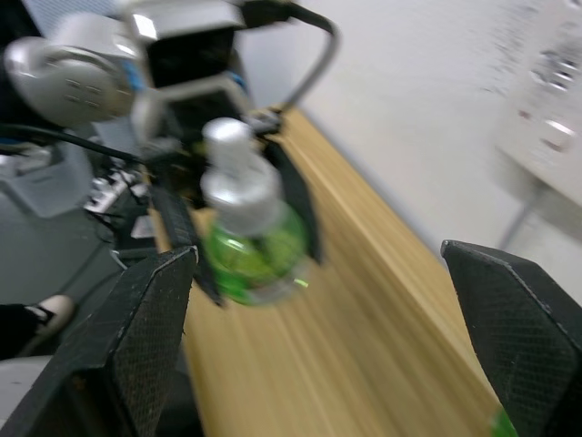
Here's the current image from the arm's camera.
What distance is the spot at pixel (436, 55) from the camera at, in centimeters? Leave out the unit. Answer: 32.7
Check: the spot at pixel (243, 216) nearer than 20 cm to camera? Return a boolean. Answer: true
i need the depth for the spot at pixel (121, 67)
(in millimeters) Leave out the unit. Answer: 228
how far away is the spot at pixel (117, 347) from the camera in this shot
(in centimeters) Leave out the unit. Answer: 6.0
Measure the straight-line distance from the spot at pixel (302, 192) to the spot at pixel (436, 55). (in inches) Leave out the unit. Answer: 9.5
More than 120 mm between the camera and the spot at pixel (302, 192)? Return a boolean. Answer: true
